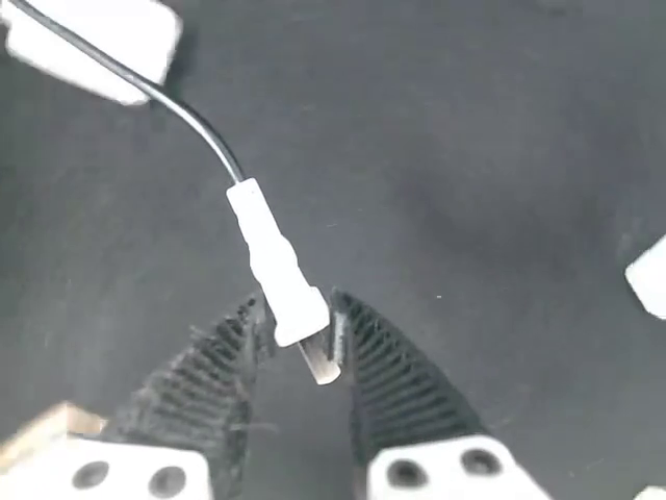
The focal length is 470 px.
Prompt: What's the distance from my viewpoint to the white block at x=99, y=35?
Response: Its depth is about 0.172 m.

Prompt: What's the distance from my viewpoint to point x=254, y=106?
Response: Its depth is about 0.200 m.

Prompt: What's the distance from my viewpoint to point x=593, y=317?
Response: Its depth is about 0.251 m.

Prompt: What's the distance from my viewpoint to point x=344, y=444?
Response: Its depth is about 0.243 m.

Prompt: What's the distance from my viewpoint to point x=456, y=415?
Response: Its depth is about 0.086 m.

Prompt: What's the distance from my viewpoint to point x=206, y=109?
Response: Its depth is about 0.198 m.

